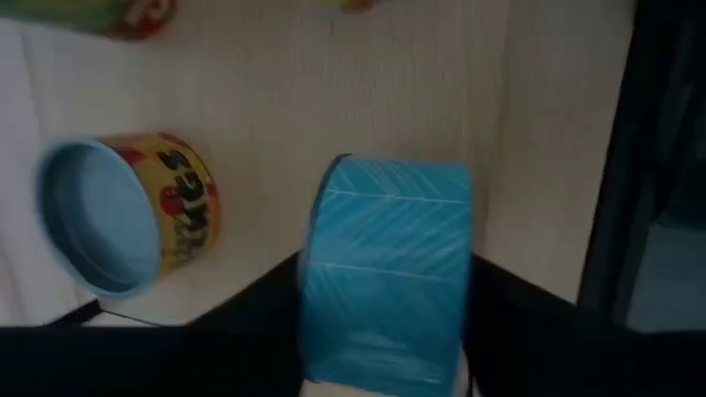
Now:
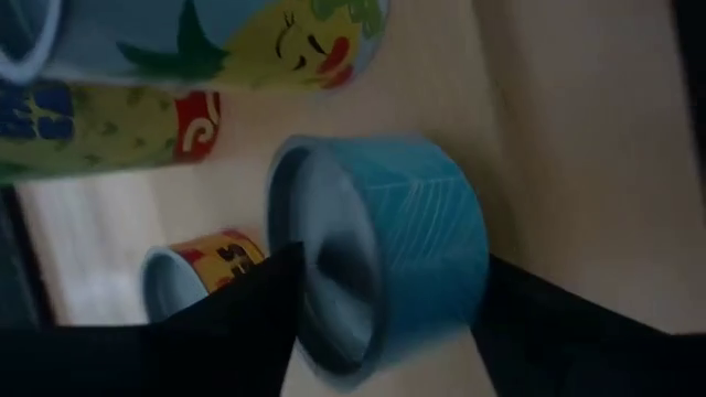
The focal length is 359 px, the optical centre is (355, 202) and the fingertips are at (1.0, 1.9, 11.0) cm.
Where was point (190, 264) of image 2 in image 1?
[129, 164]
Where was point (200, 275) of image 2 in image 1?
[140, 177]
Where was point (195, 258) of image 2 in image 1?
[135, 159]
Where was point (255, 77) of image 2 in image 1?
out of view
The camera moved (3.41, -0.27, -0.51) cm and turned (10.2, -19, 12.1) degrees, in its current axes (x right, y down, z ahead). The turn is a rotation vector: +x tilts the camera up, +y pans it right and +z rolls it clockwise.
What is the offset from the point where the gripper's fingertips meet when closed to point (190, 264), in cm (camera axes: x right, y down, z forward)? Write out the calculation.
Match in image 1: (129, 164)
Lens distortion: small
With the camera's turn undone = (129, 164) rotated by (-10.2, 19, -12.1) degrees = (273, 260)
Shift in x = 273 - 190 = 83 px
Pixels from centre = 273 - 355 = -82 px
Depth = (focal length * move right - pixels from centre * move ahead) / shift = (359 * 3.41 - (-82) * (-0.51)) / 83 = (1224.19 - 41.82) / 83 = 1182.37 / 83 = 14.2 cm
Right of the camera = (x - centre x) * depth / focal length = (190 - 355) * 14.2 / 359 = -6.5 cm
Down from the camera = (y - centre y) * depth / focal length = (264 - 202) * 14.2 / 359 = 2.5 cm
Offset = (right, down, depth) - fingertips = (-6.5, 2.5, 14.2) - (1.0, 1.9, 11.0) = (-7.5, 0.6, 3.2) cm
Would the fingertips close on that exact spot? no
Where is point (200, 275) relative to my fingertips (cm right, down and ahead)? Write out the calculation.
Match in image 1: (140, 177)
Lens distortion: small
With the camera's turn undone = (140, 177) rotated by (-10.2, 19, -12.1) degrees = (283, 269)
Shift in x = 283 - 200 = 83 px
Pixels from centre = 283 - 355 = -72 px
Depth = (focal length * move right - pixels from centre * move ahead) / shift = (359 * 3.41 - (-72) * (-0.51)) / 83 = (1224.19 - 36.72) / 83 = 1187.47 / 83 = 14.3 cm
Right of the camera = (x - centre x) * depth / focal length = (200 - 355) * 14.3 / 359 = -6.2 cm
Down from the camera = (y - centre y) * depth / focal length = (275 - 202) * 14.3 / 359 = 2.9 cm
Offset = (right, down, depth) - fingertips = (-6.2, 2.9, 14.3) - (1.0, 1.9, 11.0) = (-7.2, 1.0, 3.3) cm
Would the fingertips close on that exact spot? no
